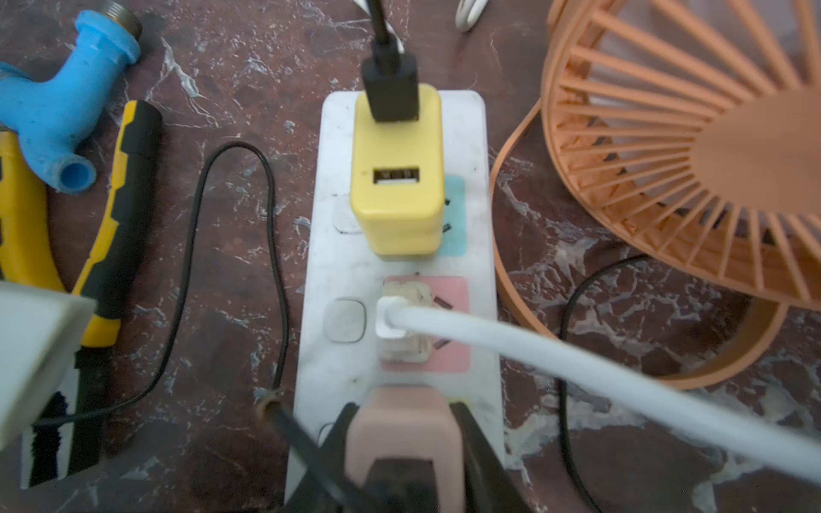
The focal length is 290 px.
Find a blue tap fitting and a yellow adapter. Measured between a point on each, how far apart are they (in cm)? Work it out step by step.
Blue tap fitting: pixel (109, 48), depth ≈ 16.9 cm
Yellow adapter: pixel (397, 169), depth ≈ 7.9 cm
Difference across the image ≈ 19.4 cm
Depth difference = 16.9 - 7.9 = 9.0 cm
Distance = √(difference across the image² + depth difference²) = √(19.4² + 9.0²) = 21.4 cm
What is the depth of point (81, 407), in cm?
12.6
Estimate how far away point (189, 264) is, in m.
0.153
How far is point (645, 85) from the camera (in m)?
0.086
